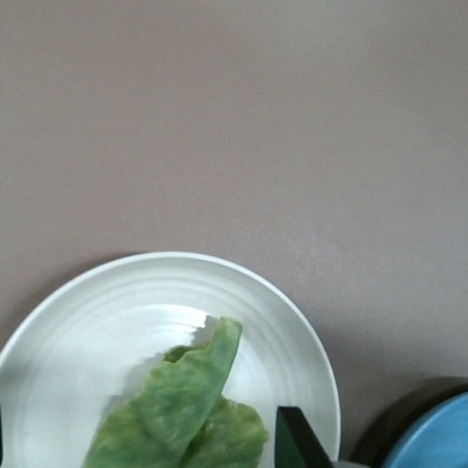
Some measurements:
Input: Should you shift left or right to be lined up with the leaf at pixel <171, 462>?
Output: right
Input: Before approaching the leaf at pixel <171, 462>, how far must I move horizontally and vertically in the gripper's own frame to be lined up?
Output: right by 12 mm; down by 61 mm
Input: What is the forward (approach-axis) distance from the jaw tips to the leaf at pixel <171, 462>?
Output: approx. 85 mm
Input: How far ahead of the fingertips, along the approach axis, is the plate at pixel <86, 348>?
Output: approx. 92 mm
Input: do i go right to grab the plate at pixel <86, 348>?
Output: no
